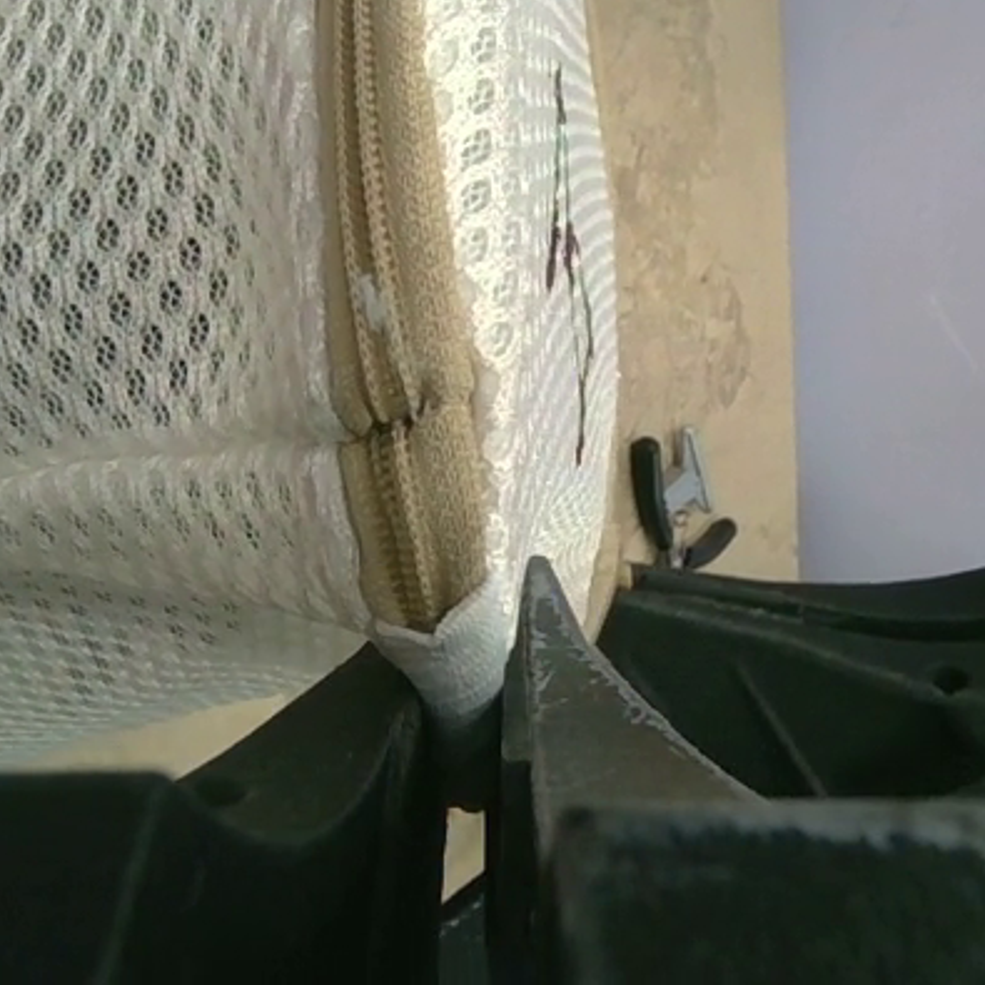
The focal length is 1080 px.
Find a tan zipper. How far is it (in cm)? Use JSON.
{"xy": [395, 310], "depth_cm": 9.2}
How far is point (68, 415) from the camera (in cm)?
11.0
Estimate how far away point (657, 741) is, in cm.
8.6
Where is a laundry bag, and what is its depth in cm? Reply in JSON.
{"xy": [51, 380], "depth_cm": 11.0}
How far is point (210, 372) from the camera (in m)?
0.10
